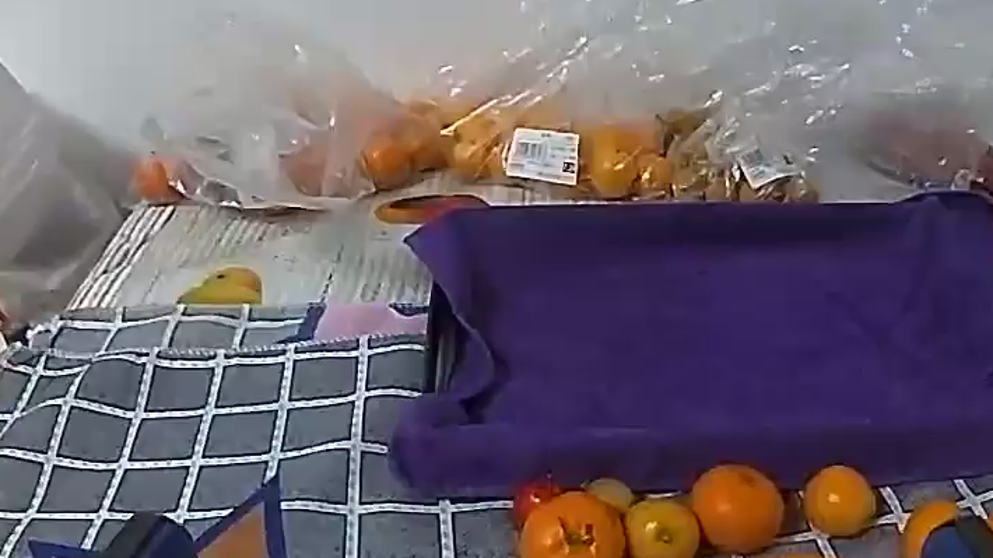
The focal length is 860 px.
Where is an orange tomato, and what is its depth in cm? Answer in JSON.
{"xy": [733, 501], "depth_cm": 35.0}
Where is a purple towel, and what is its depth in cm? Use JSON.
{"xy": [632, 343], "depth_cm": 47.5}
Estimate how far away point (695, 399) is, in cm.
43.6
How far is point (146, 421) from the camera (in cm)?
42.2
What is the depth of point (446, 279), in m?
0.47
